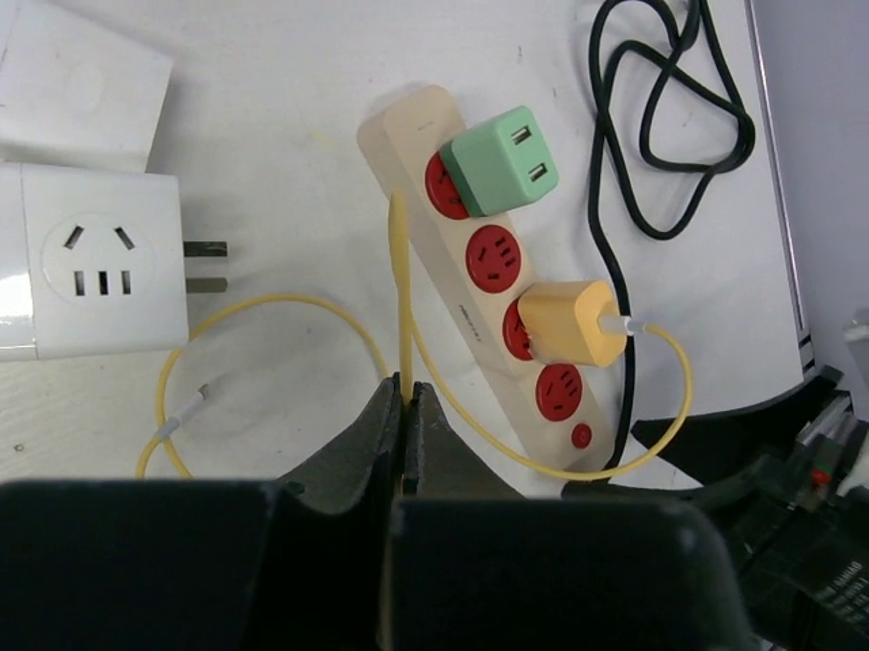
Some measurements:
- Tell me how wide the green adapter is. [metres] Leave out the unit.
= 0.047
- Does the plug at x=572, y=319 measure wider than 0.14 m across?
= no
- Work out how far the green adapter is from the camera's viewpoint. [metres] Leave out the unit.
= 0.236
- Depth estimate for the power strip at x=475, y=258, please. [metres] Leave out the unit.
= 0.278
